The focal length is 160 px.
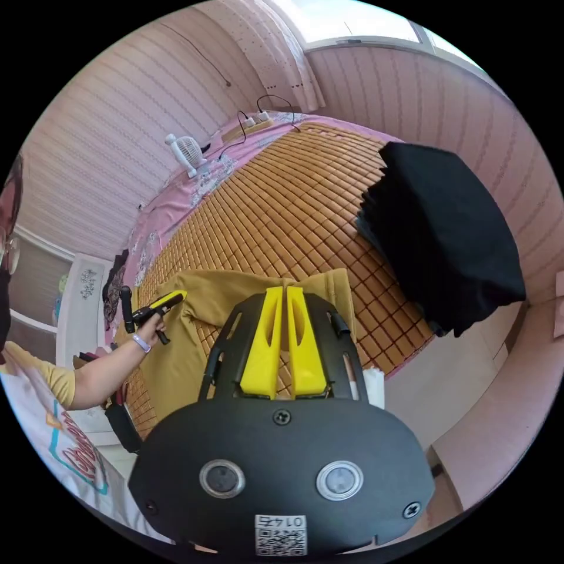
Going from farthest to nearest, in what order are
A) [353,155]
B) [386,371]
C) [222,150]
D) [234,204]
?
[222,150] → [234,204] → [353,155] → [386,371]

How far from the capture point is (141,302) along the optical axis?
27.68 inches

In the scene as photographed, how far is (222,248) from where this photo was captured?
506 millimetres

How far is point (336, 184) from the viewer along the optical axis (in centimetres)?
39.7

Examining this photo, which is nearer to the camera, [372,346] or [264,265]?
[372,346]

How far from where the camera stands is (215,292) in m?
0.461

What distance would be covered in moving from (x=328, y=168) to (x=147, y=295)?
0.982m

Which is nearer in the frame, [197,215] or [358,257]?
[358,257]

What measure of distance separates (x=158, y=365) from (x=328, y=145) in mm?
1067

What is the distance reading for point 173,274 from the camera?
1.976 ft

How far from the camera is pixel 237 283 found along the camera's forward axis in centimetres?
43.6

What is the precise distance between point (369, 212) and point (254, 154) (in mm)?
660

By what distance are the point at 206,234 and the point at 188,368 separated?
47.6 centimetres

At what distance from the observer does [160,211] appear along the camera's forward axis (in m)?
0.943

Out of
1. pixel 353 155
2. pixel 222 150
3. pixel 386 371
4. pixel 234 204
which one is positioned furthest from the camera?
pixel 222 150

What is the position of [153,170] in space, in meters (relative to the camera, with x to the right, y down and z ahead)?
(-1.283, -1.156, 1.089)

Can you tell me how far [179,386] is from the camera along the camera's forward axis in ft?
1.411

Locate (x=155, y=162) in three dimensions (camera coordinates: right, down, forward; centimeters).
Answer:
(-123.6, -121.5, 104.0)

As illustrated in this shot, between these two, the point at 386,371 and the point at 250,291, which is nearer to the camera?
the point at 386,371

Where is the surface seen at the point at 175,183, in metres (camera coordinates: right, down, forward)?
(-0.825, -0.805, 0.981)

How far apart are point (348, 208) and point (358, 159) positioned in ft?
0.722

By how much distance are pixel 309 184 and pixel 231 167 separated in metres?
0.498

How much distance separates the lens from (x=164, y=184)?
3.812 ft
